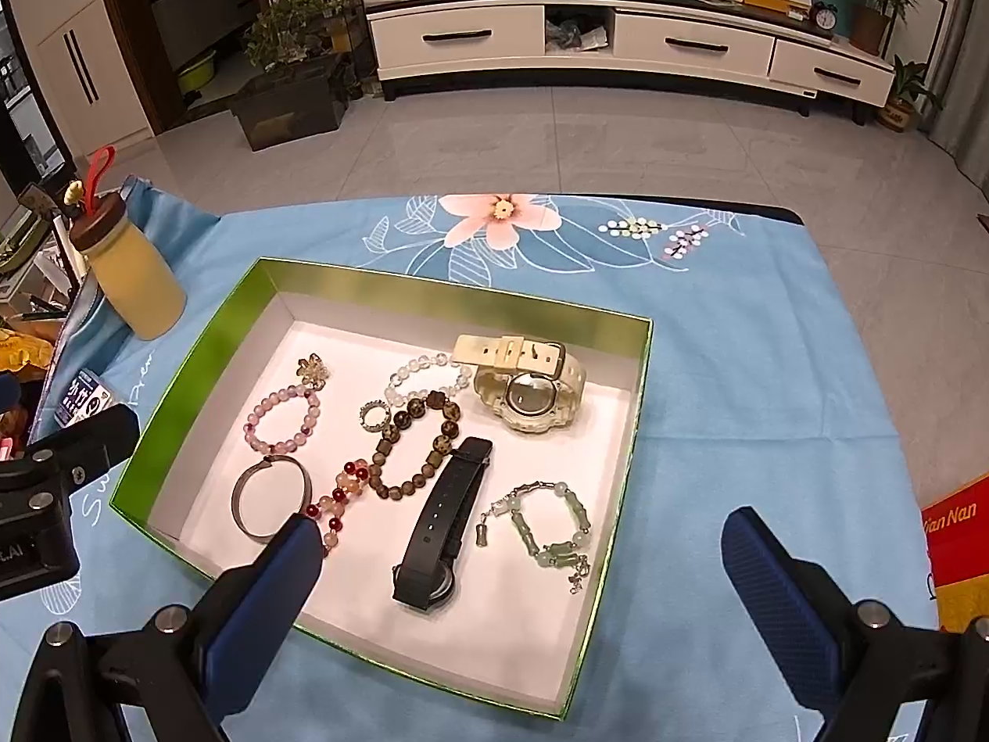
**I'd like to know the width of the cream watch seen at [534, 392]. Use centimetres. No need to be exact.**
Best guess: 6 centimetres.

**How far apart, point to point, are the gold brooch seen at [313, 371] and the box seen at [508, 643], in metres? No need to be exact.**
Approximately 0.22 metres.

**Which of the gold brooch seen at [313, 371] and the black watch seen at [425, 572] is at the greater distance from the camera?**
It's the gold brooch.

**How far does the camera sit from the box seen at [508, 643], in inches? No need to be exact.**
Approximately 9 inches.

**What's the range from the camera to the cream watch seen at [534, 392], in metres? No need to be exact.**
That's 0.29 metres.

